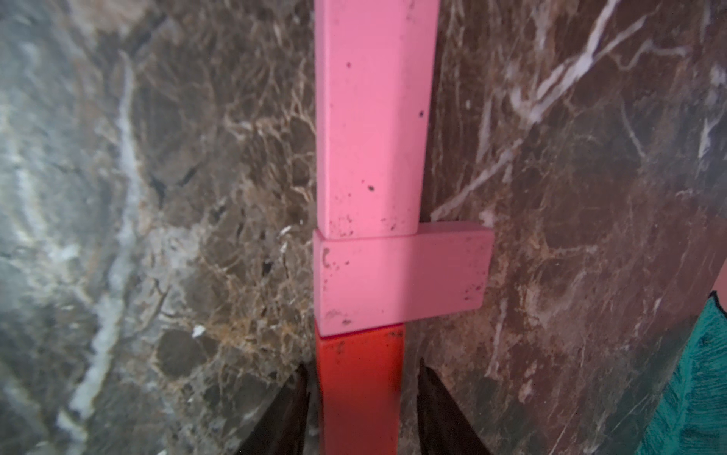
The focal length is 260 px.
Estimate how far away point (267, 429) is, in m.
0.066
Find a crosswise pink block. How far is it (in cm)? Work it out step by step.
Pixel: (401, 276)
Edges: (401, 236), (407, 321)
Size in the image = sqrt((407 - 401)^2 + (321 - 236)^2) = 85 px
True size ≈ 2.9 cm
Distance from the camera = focal length * true size / size in the image = 260 * 2.9 / 85 = 8.9 cm
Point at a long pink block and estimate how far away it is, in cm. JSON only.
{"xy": [373, 118], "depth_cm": 6.6}
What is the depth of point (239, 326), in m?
0.084
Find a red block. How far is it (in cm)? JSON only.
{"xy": [359, 386], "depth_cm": 8.9}
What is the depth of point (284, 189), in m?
0.078
